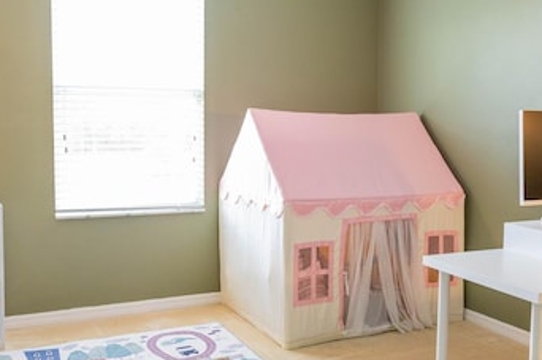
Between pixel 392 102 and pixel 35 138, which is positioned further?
pixel 392 102

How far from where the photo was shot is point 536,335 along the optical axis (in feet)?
7.29

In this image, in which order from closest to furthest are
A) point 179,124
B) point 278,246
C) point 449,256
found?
point 449,256
point 278,246
point 179,124

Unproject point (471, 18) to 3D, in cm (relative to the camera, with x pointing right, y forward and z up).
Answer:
(126, 429, 102)

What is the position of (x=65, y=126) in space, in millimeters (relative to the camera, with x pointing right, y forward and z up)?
(-1249, 4416, 332)

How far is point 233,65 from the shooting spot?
189 inches

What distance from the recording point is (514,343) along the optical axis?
13.0ft

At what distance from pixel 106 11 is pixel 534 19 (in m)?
2.58

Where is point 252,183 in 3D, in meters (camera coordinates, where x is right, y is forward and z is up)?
(-0.10, 4.22, -0.02)

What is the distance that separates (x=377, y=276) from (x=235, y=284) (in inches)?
37.9

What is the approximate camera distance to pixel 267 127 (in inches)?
166

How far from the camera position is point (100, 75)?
4.46 meters

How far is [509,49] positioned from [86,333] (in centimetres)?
300

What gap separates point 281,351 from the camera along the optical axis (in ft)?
12.7

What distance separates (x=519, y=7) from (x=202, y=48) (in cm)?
205

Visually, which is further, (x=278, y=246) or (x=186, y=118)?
(x=186, y=118)

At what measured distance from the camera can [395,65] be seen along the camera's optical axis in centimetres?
509

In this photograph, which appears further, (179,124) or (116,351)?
(179,124)

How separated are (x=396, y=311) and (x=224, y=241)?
1274mm

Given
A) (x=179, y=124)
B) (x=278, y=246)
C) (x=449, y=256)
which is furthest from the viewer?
(x=179, y=124)

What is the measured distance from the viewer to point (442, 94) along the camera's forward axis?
15.0 ft

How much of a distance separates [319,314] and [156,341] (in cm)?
93

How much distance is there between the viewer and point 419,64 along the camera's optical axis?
4.81m
